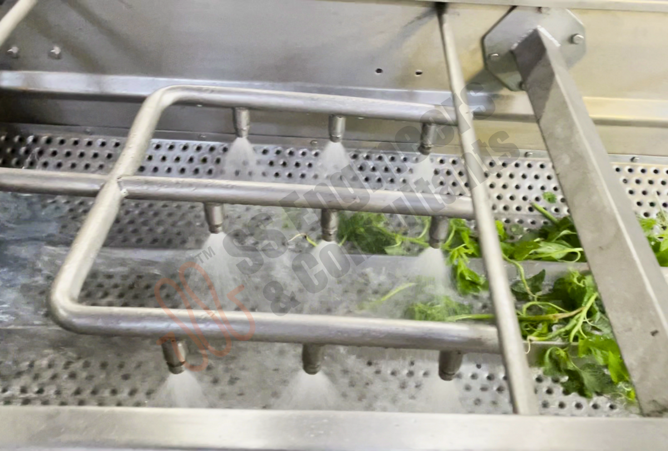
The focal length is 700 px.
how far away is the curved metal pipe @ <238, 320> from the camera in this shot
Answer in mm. The distance between the lens and the curved metal pipe @ <238, 320> is 1020 mm.
